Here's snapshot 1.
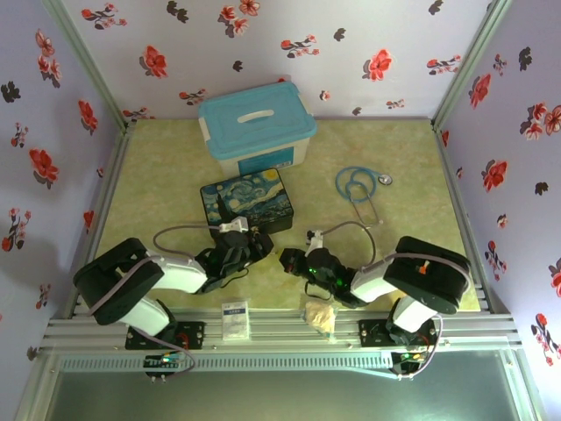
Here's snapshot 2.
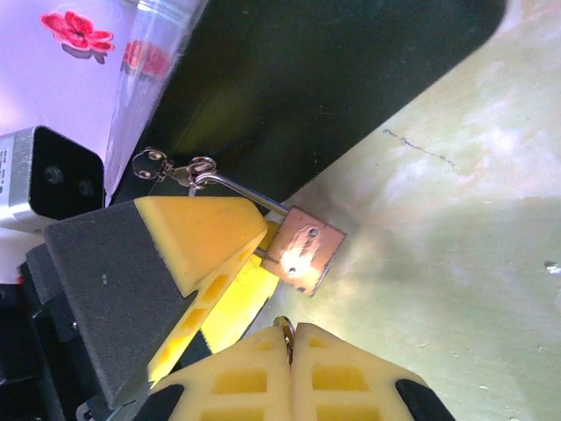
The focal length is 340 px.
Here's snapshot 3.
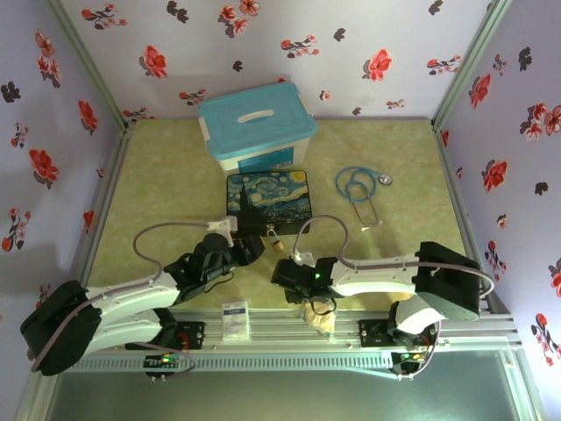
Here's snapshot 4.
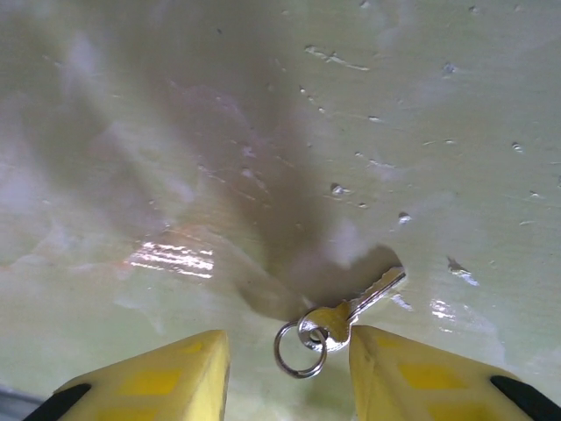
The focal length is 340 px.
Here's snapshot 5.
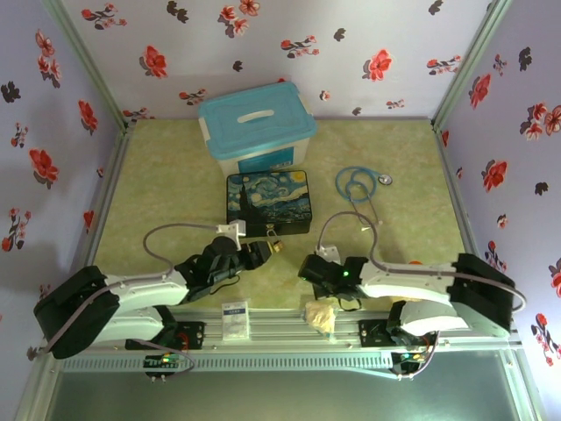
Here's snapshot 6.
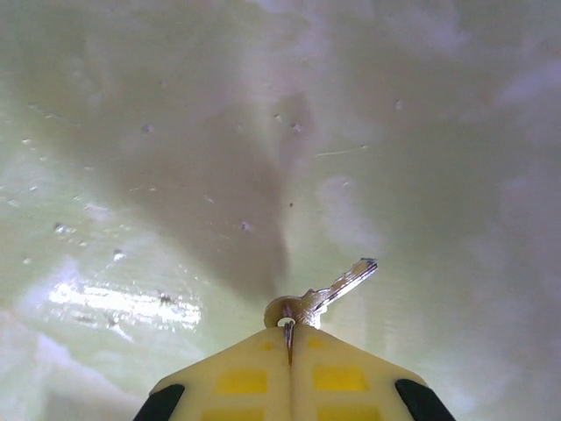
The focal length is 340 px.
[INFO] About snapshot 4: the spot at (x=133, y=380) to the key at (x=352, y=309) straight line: 5.7 cm
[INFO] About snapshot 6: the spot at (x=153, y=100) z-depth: 9.6 cm
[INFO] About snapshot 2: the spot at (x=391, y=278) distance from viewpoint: 12.7 cm
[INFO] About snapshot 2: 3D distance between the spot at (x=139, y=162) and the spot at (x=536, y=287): 14.2 cm
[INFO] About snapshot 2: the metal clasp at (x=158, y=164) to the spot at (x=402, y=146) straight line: 10.0 cm
